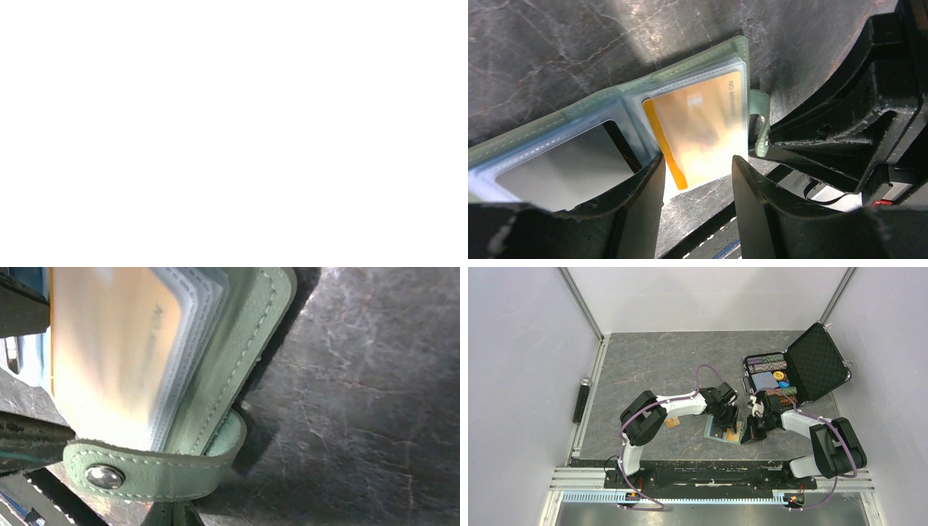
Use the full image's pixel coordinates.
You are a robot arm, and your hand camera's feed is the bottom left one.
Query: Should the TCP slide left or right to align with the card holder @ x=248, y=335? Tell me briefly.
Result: From the hand's current position, the card holder @ x=248, y=335 is to the right.
